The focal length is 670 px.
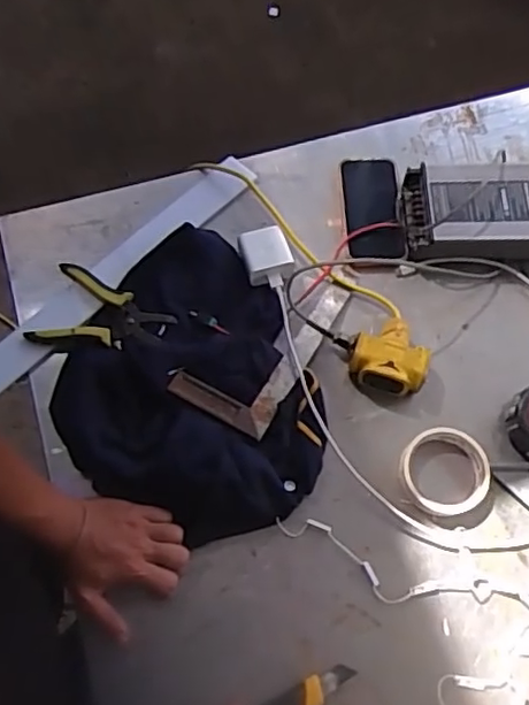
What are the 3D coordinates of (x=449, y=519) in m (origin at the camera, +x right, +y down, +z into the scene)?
(0.196, 0.177, 0.712)

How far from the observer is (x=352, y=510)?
2.344 ft

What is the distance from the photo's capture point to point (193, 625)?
0.664 m

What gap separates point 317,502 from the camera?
71.6 cm

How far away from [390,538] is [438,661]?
0.126 m

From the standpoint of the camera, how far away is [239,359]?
74.9cm

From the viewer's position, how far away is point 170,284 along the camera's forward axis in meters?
0.790

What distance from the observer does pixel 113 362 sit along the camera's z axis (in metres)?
0.746

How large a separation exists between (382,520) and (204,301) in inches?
12.43

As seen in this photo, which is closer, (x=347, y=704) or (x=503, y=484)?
(x=347, y=704)

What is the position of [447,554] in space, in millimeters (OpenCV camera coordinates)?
(192, 212, 702)

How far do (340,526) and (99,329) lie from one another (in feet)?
1.141

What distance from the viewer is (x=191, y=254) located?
80.7cm

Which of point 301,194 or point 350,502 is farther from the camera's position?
point 301,194

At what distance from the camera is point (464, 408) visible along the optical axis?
770 mm

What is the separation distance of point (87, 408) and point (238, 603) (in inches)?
10.36

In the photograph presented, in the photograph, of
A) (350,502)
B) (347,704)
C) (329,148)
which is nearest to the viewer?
(347,704)

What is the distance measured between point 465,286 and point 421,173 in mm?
150

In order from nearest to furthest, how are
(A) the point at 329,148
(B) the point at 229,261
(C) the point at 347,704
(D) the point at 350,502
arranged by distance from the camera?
1. (C) the point at 347,704
2. (D) the point at 350,502
3. (B) the point at 229,261
4. (A) the point at 329,148

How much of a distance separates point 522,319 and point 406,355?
175mm

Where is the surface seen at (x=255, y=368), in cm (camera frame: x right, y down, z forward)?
(-1.0, 1.8, 74.3)

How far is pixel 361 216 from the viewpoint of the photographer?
2.795 ft
